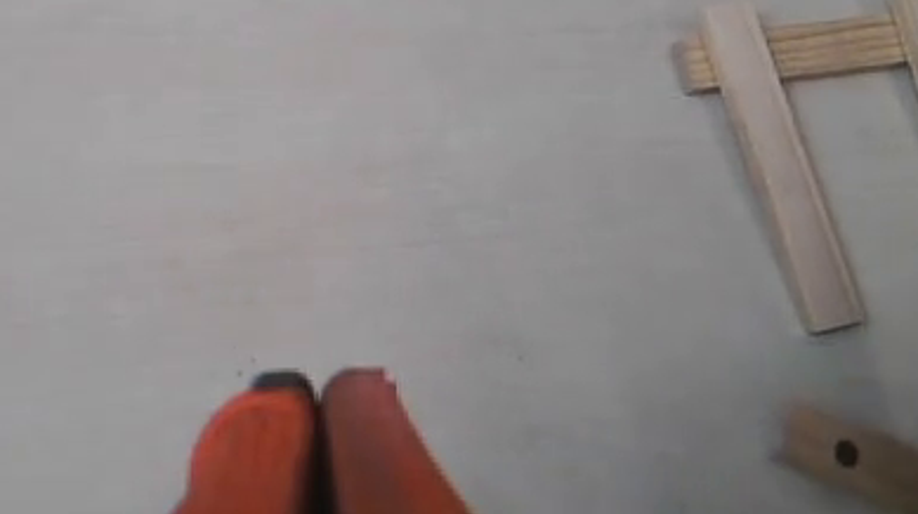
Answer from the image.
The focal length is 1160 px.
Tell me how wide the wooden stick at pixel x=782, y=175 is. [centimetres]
2.0 centimeters
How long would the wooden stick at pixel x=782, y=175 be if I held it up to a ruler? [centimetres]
11.1 centimeters
